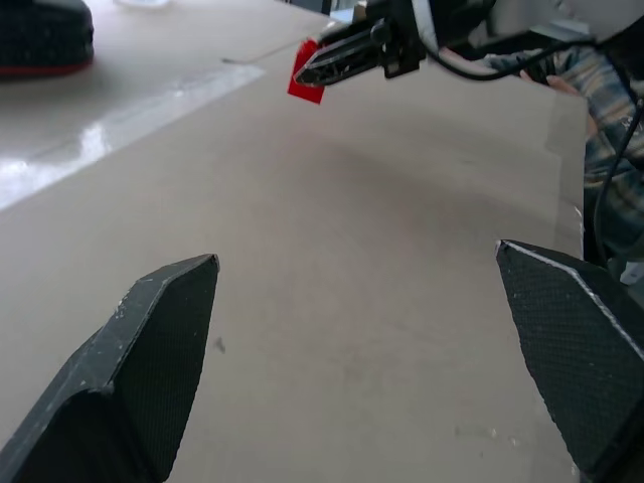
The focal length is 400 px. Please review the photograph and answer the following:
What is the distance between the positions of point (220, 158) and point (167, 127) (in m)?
0.07

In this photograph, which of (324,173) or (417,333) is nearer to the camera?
(417,333)

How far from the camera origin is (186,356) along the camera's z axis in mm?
78

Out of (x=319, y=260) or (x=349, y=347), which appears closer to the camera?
(x=349, y=347)

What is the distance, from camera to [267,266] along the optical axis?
246 millimetres

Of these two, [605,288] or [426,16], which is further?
[426,16]

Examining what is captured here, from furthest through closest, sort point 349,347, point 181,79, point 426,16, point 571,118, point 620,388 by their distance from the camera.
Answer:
point 571,118
point 181,79
point 426,16
point 349,347
point 620,388

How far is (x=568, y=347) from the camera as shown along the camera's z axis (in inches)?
2.84

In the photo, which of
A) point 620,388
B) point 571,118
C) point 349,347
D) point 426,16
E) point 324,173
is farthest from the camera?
point 571,118

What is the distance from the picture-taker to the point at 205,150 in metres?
0.33

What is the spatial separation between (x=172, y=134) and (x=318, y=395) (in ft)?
0.84

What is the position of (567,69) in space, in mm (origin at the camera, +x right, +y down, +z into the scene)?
(610, -432, 977)

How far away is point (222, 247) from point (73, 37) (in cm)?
28.4

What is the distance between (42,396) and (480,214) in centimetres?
31.3

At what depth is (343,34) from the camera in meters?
0.29

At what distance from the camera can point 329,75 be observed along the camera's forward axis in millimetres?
304

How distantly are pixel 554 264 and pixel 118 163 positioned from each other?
1.009ft

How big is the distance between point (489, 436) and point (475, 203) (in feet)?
0.63

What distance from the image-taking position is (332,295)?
0.24 metres

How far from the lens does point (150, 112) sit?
1.185ft

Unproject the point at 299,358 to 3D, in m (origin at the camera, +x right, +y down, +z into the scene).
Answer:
(-0.012, 0.060, 0.204)

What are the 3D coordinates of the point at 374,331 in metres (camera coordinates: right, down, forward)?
(0.029, 0.050, 0.222)

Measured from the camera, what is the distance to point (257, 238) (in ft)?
0.86
